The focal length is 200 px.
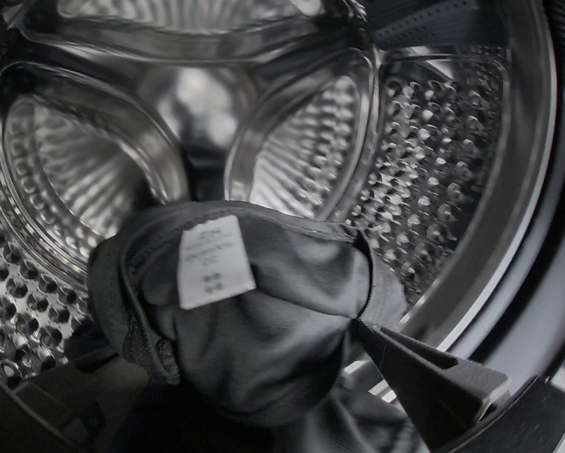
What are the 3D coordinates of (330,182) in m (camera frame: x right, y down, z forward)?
(0.080, -0.072, 0.319)

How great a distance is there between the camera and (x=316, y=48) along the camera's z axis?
0.566 ft

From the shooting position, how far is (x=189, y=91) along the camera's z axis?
137 millimetres

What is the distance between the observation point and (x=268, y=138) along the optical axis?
0.19 meters

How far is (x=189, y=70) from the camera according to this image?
12.9 centimetres

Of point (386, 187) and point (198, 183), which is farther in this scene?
point (386, 187)

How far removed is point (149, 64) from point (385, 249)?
1.133 ft

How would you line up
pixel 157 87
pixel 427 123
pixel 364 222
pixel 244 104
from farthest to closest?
pixel 364 222
pixel 427 123
pixel 244 104
pixel 157 87

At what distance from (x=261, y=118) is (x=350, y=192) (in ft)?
0.65

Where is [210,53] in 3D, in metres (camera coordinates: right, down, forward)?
(-0.059, -0.151, 0.129)

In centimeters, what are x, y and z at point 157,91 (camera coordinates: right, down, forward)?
(-10.3, -11.5, 12.6)

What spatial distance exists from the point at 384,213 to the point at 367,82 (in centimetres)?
18.6

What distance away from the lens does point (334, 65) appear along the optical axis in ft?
0.64

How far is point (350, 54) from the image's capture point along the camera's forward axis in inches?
7.49

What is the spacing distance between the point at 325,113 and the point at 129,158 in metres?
0.24

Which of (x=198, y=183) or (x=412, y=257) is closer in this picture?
(x=198, y=183)

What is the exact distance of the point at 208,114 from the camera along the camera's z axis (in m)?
0.15

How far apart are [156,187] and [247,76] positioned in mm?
134

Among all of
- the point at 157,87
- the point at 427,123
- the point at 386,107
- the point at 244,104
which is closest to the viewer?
the point at 157,87

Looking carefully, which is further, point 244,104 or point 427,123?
point 427,123

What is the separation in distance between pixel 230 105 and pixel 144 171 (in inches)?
3.88

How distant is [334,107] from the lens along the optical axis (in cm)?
24.7

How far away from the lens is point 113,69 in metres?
0.10
